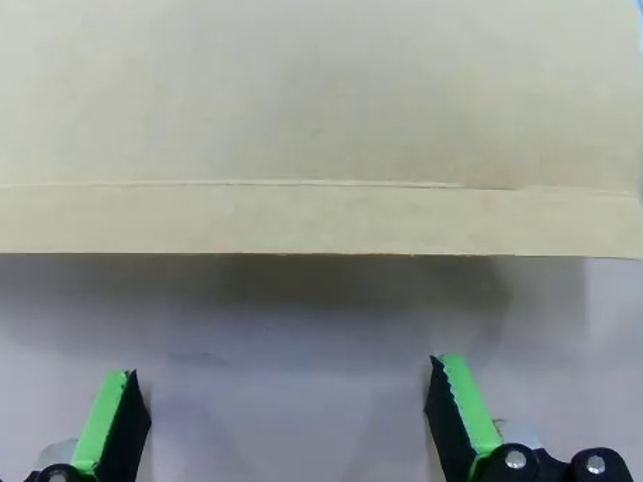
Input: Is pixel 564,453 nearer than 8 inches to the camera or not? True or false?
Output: true
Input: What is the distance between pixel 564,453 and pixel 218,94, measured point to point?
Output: about 6.1 inches
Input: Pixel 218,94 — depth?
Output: about 4.8 inches
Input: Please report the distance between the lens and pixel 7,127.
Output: about 4.7 inches
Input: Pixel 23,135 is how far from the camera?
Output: about 4.7 inches
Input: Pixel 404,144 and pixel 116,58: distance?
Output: about 3.0 inches
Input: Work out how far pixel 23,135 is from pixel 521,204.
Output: about 5.2 inches
